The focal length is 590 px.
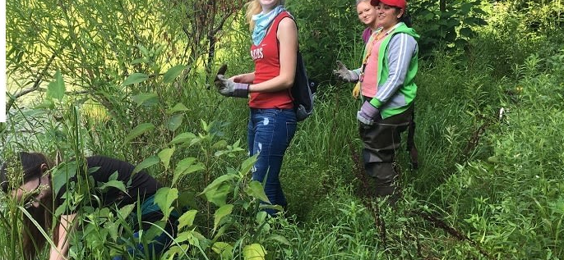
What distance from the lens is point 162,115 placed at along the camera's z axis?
111 inches

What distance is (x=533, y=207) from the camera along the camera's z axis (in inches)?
98.5

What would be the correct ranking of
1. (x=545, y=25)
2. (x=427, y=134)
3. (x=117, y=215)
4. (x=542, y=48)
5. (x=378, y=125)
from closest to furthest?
(x=117, y=215) < (x=378, y=125) < (x=427, y=134) < (x=542, y=48) < (x=545, y=25)

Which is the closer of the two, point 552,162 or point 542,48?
point 552,162

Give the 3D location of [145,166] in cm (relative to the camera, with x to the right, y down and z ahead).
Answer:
(-47, 12, 199)

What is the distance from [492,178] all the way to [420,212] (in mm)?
576

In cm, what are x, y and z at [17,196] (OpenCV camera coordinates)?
(-94, 24, 203)

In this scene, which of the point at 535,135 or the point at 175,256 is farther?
the point at 535,135

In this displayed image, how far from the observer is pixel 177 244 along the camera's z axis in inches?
77.4

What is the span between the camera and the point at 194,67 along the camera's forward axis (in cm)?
318

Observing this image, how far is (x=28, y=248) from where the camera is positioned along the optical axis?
2414mm

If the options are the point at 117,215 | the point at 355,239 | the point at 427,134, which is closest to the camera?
the point at 117,215

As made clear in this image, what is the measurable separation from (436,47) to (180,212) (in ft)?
13.6

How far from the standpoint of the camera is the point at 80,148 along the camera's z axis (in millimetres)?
1882

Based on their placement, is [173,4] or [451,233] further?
[173,4]

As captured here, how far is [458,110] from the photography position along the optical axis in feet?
15.1

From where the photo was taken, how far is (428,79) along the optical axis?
16.4 ft

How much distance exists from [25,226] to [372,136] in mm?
1916

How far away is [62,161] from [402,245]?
1.35 m

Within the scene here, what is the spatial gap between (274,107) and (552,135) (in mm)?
1290

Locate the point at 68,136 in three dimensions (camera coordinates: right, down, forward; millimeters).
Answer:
(-692, 21, 1874)

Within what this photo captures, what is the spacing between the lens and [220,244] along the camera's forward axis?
2016mm

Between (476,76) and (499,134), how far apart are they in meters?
1.63
